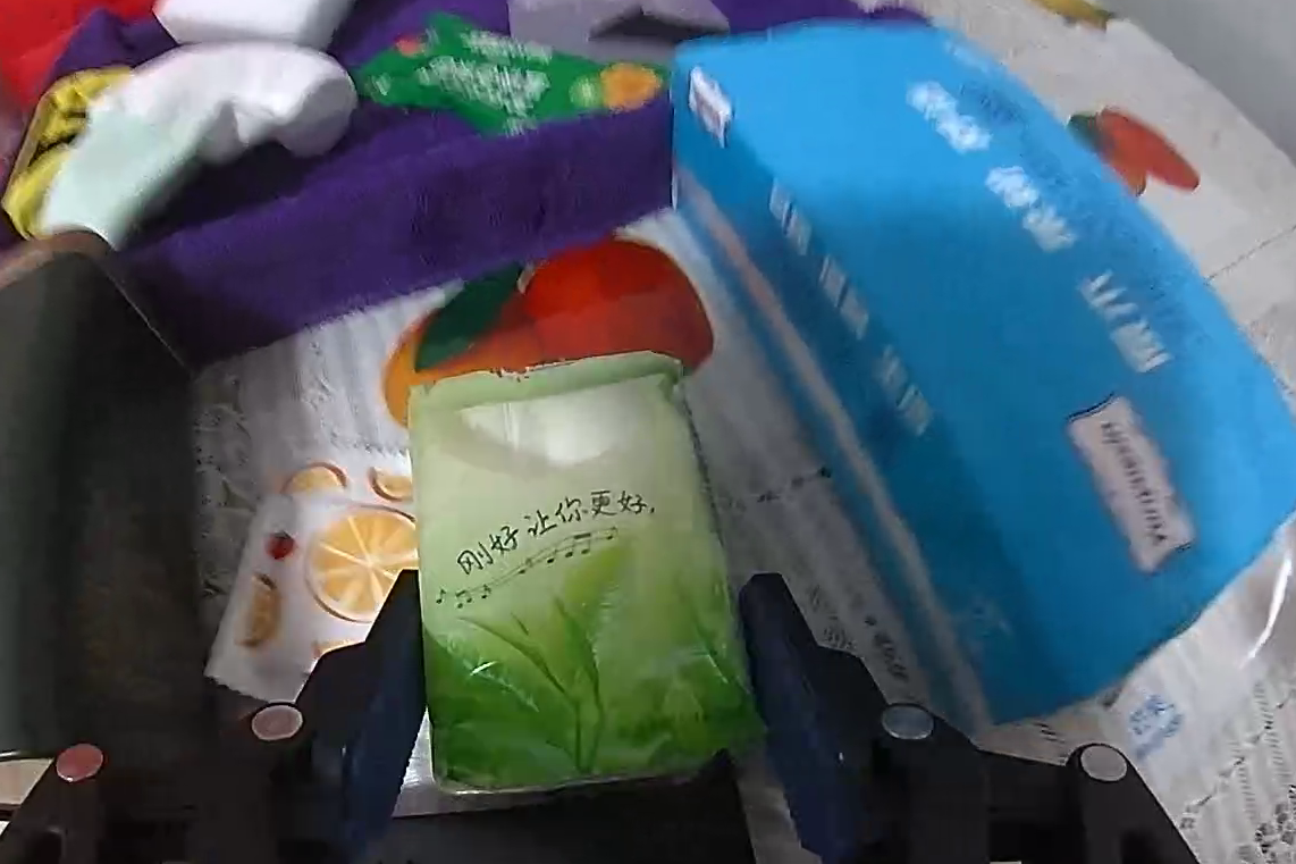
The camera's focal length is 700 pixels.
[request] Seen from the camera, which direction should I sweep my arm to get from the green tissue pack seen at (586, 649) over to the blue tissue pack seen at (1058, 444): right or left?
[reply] right
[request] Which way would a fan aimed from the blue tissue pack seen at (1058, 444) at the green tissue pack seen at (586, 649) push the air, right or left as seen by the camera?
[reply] left
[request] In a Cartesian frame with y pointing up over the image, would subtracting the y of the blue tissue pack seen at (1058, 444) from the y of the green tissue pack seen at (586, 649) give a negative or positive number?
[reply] negative
